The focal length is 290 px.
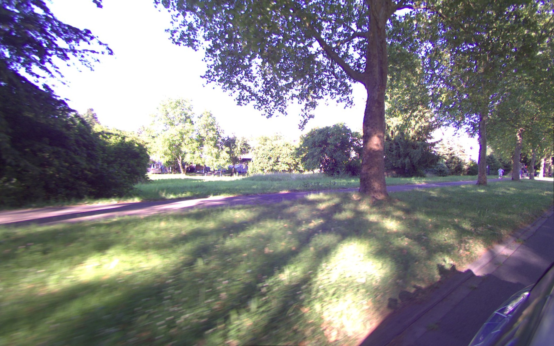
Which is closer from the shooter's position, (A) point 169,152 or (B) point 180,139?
(B) point 180,139

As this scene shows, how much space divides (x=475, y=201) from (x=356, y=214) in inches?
259

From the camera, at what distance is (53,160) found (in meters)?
9.41

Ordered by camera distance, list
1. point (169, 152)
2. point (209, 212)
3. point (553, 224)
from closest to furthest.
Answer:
point (209, 212) < point (553, 224) < point (169, 152)

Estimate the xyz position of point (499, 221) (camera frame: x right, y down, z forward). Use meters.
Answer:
(5.79, 1.28, 7.34)

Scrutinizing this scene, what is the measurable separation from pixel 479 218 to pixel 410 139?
38.8 metres

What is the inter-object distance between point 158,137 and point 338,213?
44.3 metres

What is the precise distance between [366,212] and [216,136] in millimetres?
49273

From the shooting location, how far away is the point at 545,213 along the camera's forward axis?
943 cm

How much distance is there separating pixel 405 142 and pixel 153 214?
140 feet

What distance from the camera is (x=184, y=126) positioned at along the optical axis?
45.2 meters

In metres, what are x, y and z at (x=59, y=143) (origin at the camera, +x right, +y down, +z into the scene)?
(-8.24, -0.99, 11.02)

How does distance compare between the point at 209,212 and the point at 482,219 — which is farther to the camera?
the point at 482,219

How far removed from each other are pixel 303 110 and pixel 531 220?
11.0m

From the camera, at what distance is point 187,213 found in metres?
6.86

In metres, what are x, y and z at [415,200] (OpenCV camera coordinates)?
(5.02, 1.03, 10.07)

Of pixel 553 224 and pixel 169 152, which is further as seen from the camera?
pixel 169 152

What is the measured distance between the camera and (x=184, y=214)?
22.3 feet

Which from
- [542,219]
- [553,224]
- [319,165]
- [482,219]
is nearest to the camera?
[482,219]

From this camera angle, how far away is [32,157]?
9.42m

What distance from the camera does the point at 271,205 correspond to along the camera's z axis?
27.8 ft

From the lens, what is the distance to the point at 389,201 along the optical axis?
927 centimetres

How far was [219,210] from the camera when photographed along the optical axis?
293 inches
